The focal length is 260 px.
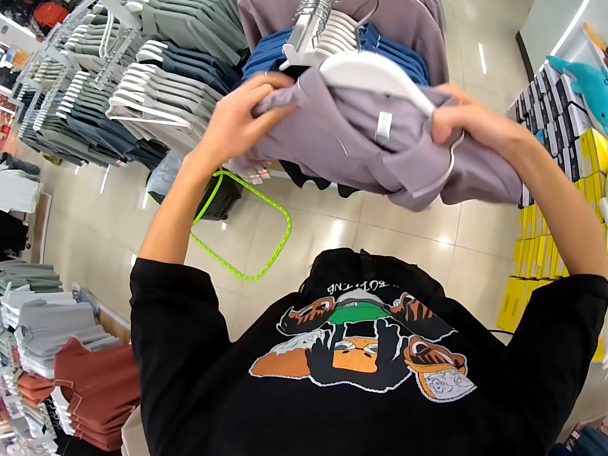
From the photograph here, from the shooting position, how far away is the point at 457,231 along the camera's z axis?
53.36 inches

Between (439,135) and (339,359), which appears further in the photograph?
(339,359)

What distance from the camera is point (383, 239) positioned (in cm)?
142.0

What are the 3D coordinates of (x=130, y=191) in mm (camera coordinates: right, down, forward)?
(-1518, -328, 1895)

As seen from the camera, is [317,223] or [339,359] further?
[317,223]

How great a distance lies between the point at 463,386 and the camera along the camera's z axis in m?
0.180

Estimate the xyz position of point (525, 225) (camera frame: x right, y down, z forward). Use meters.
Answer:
(1.381, -0.025, 1.182)

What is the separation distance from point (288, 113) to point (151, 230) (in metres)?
0.247

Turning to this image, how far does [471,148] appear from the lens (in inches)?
8.65

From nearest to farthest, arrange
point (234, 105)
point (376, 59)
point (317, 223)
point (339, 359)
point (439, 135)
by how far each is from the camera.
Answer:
point (376, 59)
point (439, 135)
point (339, 359)
point (234, 105)
point (317, 223)

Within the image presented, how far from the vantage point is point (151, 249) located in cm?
31.8

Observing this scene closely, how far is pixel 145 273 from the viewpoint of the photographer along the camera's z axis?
314 mm

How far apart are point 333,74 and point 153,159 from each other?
1.209m

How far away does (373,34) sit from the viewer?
42.4 centimetres

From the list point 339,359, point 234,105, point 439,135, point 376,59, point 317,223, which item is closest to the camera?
point 376,59

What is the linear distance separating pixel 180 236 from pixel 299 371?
0.785 ft

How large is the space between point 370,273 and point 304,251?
1057 mm

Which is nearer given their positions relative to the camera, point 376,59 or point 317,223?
point 376,59

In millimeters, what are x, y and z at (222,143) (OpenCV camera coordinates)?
(-104, -107, 307)

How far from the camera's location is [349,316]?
0.335 meters

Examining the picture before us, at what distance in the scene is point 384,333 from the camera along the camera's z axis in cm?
28.2

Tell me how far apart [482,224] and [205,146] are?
5.293 feet

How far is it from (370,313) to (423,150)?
222 mm
